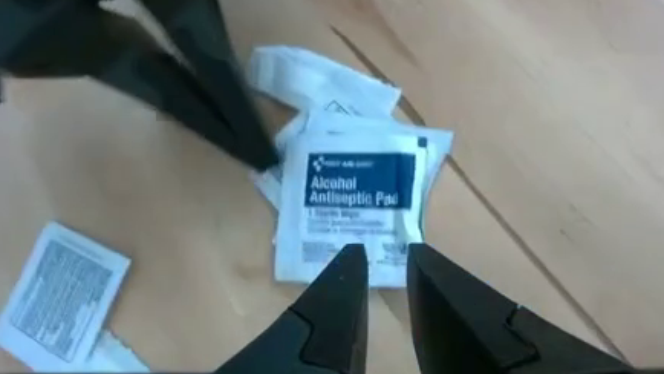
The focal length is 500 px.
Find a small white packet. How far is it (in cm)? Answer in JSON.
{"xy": [354, 173], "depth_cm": 17.0}
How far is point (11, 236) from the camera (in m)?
0.204
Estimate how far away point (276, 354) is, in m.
0.062
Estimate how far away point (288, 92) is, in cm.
18.8
